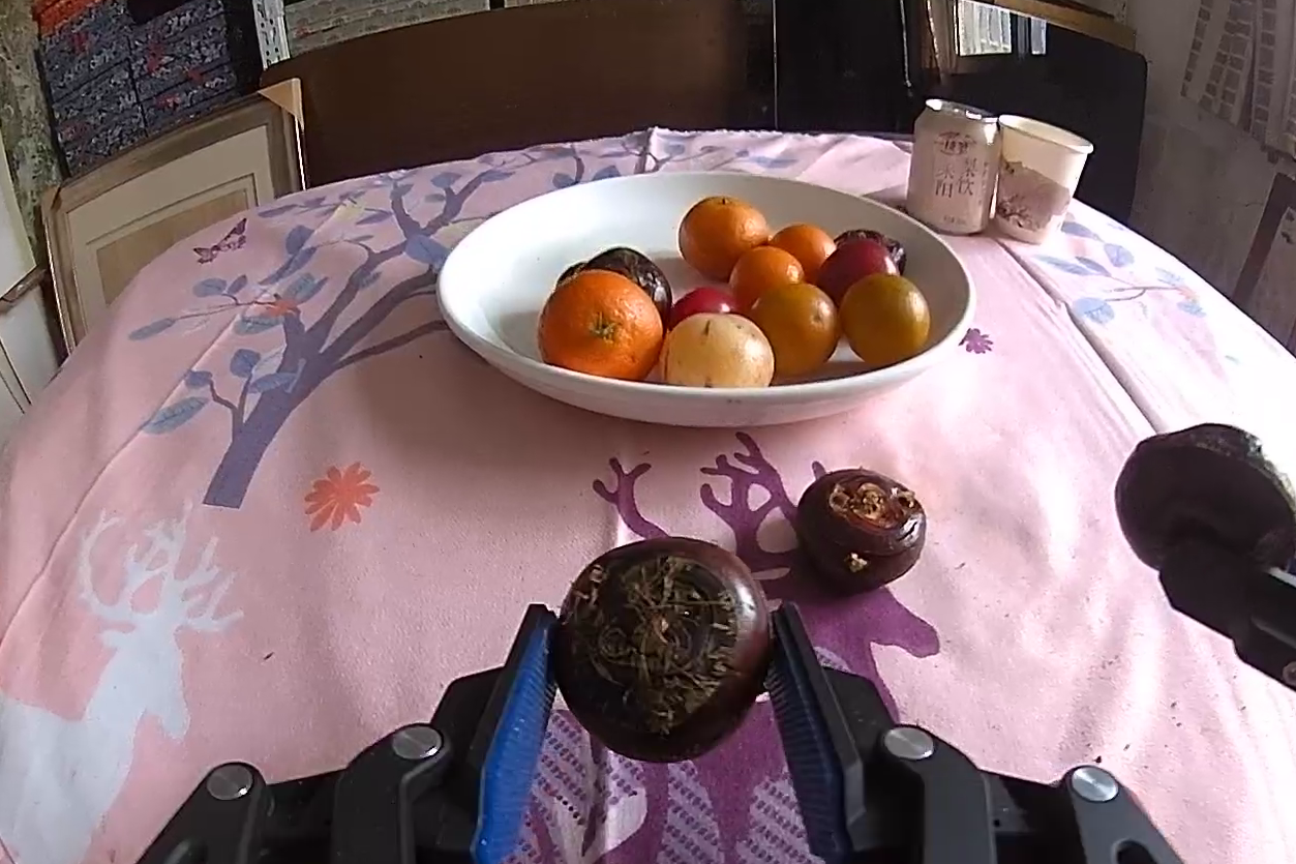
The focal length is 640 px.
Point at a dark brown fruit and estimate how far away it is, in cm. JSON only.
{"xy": [665, 624], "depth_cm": 10.4}
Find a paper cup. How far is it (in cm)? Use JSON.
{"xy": [1044, 161], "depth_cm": 34.3}
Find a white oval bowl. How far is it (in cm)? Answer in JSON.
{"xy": [499, 278], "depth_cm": 30.9}
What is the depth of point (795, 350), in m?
0.23
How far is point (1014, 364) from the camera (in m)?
0.28
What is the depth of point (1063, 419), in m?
0.25
